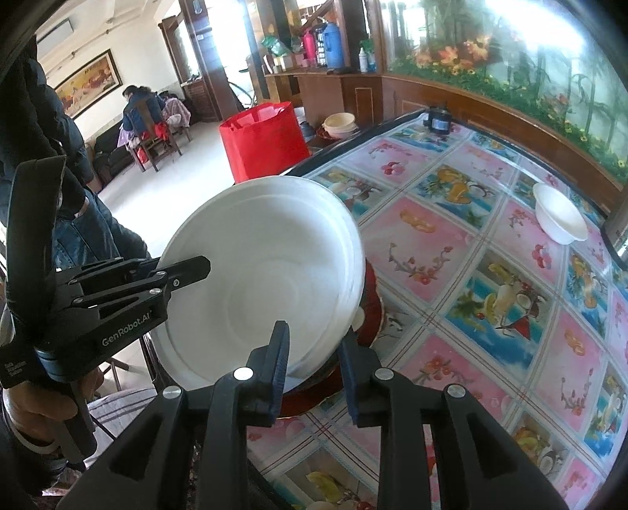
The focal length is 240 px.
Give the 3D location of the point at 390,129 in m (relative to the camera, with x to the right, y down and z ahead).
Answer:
(0.183, -0.318, 0.476)

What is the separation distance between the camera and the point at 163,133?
215.0 cm

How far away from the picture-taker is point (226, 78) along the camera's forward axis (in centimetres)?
256.1

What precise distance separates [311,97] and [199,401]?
5.759 ft

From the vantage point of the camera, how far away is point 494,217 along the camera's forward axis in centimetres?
28.1

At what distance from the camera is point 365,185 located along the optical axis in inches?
14.04

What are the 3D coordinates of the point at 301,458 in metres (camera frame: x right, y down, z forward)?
(-0.009, 0.164, 0.159)

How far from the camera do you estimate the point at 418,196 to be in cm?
32.4

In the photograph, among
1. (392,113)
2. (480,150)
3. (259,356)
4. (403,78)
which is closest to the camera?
(259,356)

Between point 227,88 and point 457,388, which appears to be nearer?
point 457,388

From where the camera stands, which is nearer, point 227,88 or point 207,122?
point 227,88

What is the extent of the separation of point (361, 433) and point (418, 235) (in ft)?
0.77

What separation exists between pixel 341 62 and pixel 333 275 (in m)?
1.63

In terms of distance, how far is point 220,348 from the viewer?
0.538 feet

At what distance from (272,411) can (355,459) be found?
0.15 m

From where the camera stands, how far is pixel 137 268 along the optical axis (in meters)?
0.15

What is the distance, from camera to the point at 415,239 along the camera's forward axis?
0.919 feet

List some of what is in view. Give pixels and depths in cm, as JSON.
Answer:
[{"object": "table", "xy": [451, 243], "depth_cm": 26.8}, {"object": "red plate", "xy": [373, 310], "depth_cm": 18.5}]
